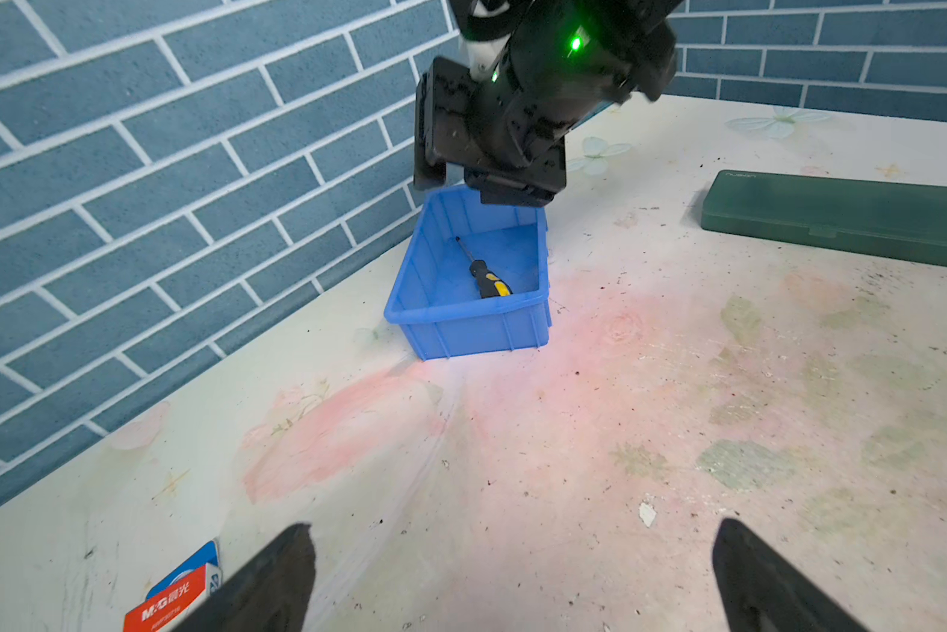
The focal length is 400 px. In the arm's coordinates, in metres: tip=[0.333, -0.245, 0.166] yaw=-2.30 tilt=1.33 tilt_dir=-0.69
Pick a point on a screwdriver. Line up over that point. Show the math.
Screwdriver: pixel (486, 279)
Going straight down, the gripper lands: below the picture
Gap right in the picture ≈ -0.056 m
Gap up in the picture ≈ 0.258 m
Picture right, in the arm's axes = (cos(yaw), sin(yaw)) = (cos(-2.30), sin(-2.30)) = (-0.666, -0.746)
Picture up, in the arm's axes = (-sin(yaw), cos(yaw)) = (0.746, -0.666)
Move = gap right * picture right + gap up * picture up = -0.056 * (-0.666, -0.746) + 0.258 * (0.746, -0.666) = (0.230, -0.130) m
Target = tip + move = (0.333, -0.245) + (0.230, -0.130) = (0.563, -0.375) m
Length of the move = sqrt(0.230^2 + (-0.130)^2) = 0.264 m
Lined up before the move (within 0.02 m)? 0.264 >= 0.02, so no
